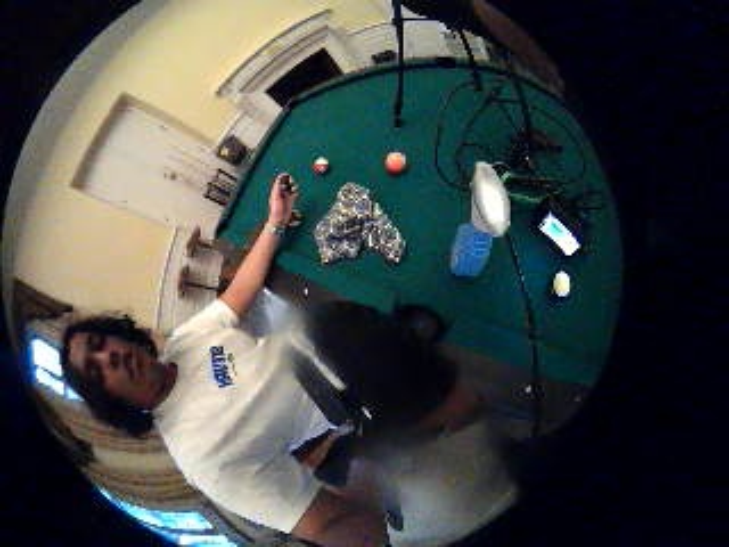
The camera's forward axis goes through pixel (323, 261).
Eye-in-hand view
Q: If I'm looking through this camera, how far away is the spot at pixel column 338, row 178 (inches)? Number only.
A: 22.5
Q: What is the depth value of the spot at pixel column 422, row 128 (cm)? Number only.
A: 42.3
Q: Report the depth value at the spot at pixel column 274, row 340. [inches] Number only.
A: 21.5
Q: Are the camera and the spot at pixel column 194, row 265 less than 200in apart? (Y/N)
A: Y
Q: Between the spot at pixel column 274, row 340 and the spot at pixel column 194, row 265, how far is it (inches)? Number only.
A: 102.6
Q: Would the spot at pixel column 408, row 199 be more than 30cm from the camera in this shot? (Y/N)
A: Y
